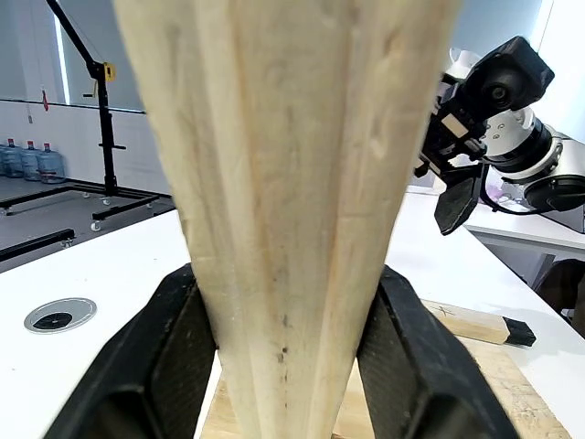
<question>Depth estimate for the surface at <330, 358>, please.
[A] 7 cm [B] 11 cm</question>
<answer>A</answer>
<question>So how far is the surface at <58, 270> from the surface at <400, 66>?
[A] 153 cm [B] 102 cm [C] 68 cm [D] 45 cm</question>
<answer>D</answer>
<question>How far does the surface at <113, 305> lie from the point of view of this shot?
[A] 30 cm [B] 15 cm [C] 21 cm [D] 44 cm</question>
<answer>A</answer>
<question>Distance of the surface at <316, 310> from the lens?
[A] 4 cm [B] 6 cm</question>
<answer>B</answer>
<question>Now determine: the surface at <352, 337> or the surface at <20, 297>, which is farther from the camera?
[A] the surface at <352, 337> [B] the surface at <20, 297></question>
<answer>B</answer>
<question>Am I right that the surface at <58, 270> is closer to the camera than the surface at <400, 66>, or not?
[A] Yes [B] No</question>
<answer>B</answer>
